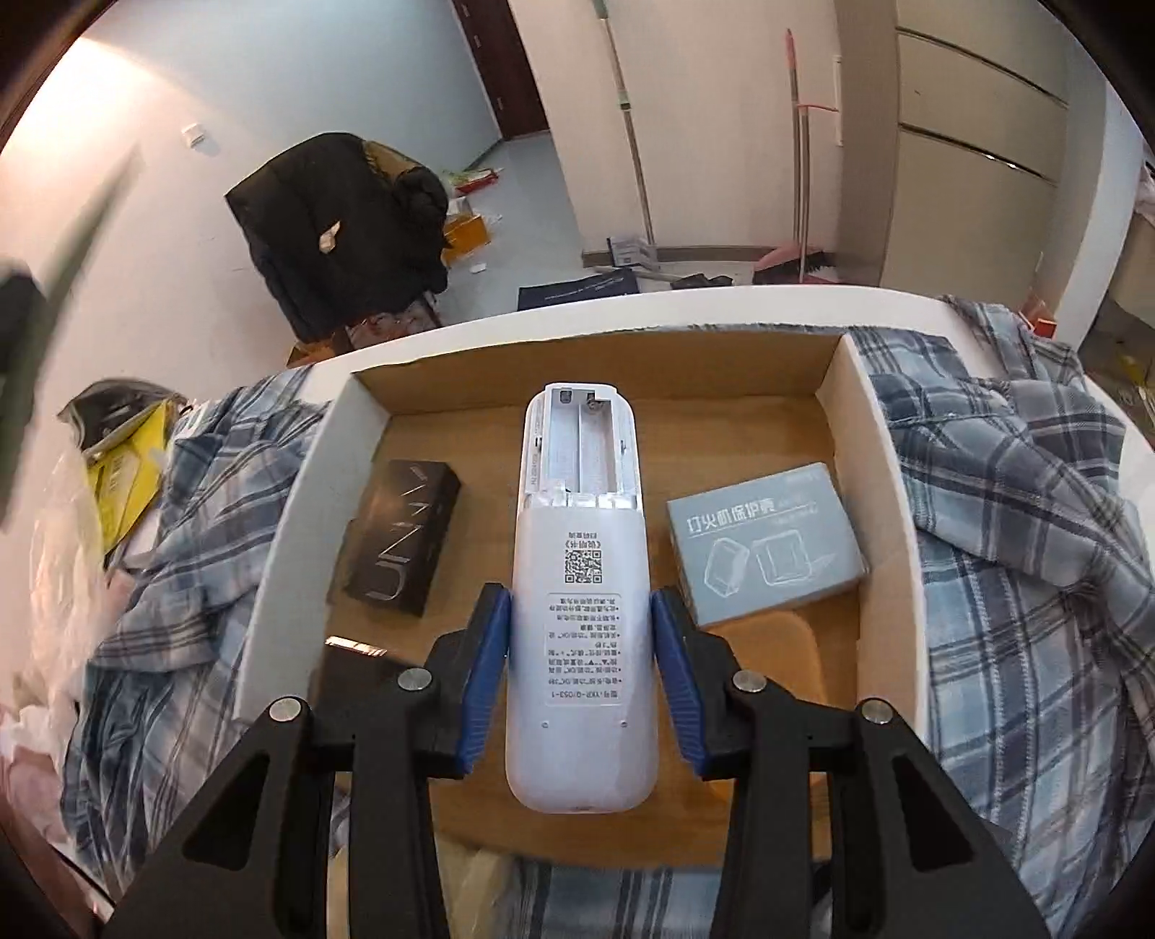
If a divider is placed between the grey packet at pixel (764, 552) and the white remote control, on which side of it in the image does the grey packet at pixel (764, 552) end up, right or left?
right
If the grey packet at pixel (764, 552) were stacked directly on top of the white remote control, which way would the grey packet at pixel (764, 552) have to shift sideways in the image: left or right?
left
